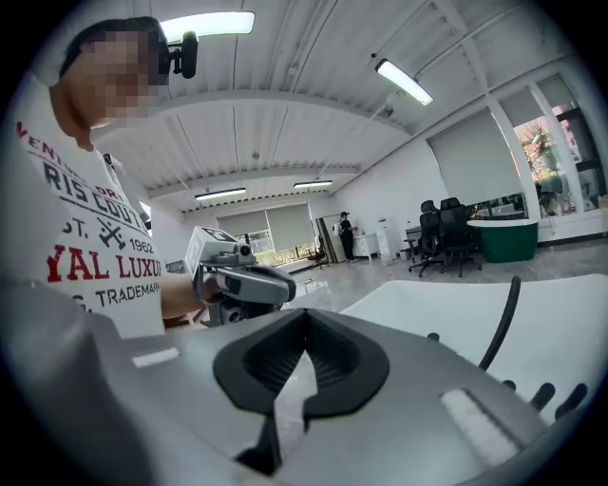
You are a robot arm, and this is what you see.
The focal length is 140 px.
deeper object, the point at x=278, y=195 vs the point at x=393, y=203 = the point at x=278, y=195
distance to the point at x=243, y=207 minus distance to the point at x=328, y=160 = 3.8 ft
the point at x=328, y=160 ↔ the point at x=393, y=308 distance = 11.2 ft
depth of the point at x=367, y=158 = 11.6 ft
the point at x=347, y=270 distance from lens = 12.4 ft
